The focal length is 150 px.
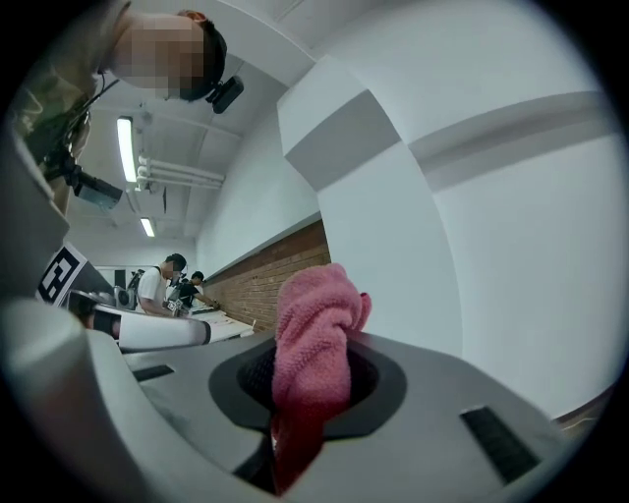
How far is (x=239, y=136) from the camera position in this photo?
152.1cm

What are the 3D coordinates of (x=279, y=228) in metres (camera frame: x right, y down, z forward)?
(-0.210, -0.145, 0.914)

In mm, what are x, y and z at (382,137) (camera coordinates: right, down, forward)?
(234, -383, 395)

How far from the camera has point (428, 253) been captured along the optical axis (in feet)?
1.153

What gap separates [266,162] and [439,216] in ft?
3.927

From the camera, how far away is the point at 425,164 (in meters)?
0.473

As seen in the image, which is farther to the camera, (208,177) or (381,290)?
(208,177)

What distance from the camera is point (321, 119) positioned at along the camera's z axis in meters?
0.412

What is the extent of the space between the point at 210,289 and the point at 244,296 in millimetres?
2091

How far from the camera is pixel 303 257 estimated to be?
964mm

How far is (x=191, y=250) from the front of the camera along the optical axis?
369.0cm

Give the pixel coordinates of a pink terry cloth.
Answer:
(313, 328)

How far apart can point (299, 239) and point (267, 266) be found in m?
0.458

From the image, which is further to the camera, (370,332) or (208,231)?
(208,231)

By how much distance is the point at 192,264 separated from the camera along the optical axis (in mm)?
3593

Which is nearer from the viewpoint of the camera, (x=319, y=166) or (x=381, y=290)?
(x=381, y=290)

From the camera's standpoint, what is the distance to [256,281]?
4.609 ft

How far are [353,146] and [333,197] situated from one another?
0.678 feet
